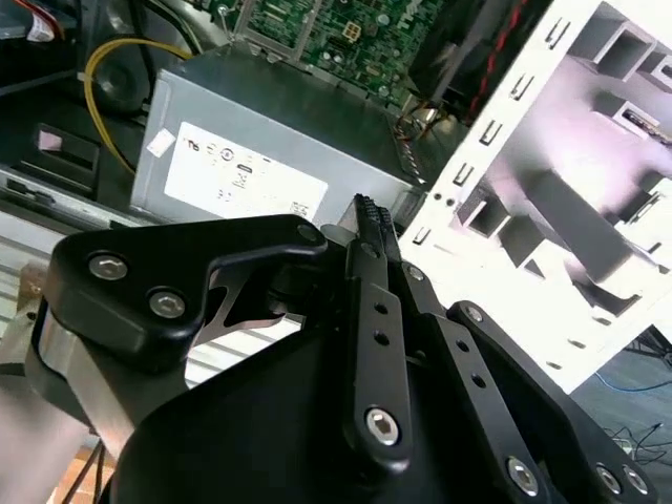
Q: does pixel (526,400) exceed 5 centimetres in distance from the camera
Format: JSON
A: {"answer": true}
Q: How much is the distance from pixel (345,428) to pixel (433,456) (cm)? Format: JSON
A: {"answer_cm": 2.0}
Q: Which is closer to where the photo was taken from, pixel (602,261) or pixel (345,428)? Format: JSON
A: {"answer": "pixel (345,428)"}
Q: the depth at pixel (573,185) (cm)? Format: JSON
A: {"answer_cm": 37.0}
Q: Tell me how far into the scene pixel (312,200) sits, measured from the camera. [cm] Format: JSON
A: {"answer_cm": 22.1}
